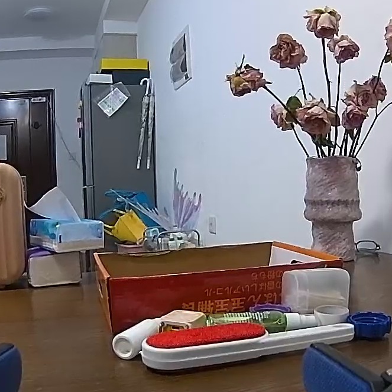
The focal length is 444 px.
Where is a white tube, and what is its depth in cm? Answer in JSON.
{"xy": [133, 341], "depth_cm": 44.3}
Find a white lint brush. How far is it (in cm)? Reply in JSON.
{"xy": [246, 347], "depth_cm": 41.9}
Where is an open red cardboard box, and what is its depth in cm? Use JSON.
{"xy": [196, 296], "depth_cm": 54.5}
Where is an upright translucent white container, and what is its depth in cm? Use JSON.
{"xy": [317, 289], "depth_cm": 52.9}
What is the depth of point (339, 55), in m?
0.771
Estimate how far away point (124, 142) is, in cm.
341.5
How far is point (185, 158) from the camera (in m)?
2.735
